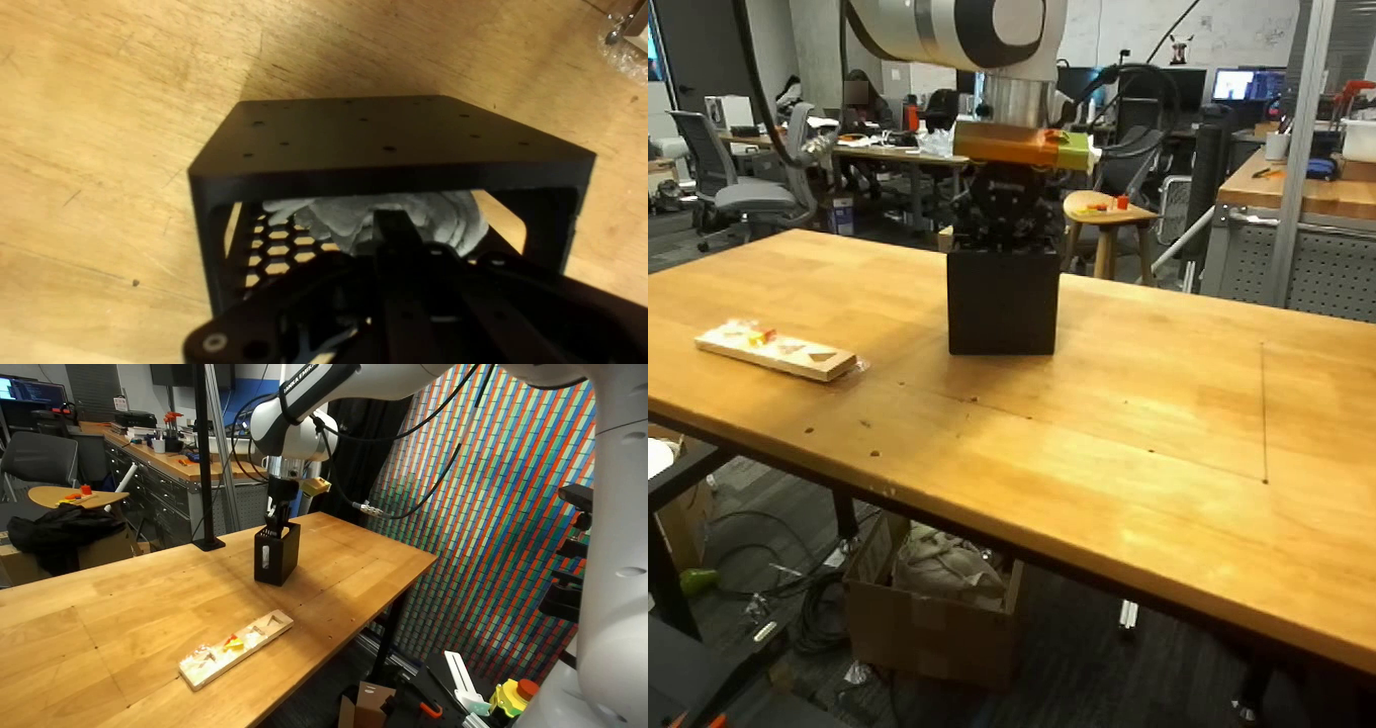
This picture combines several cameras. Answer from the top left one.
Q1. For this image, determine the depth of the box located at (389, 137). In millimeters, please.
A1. Maybe 148 millimeters.

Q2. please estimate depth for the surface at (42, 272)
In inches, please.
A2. Somewhere near 11 inches.

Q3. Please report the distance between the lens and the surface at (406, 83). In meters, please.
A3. Roughly 0.24 meters.

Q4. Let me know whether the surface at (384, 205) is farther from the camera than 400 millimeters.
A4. Nope

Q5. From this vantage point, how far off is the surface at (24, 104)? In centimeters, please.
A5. I'd say 23 centimeters.

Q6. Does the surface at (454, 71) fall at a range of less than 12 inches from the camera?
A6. Yep

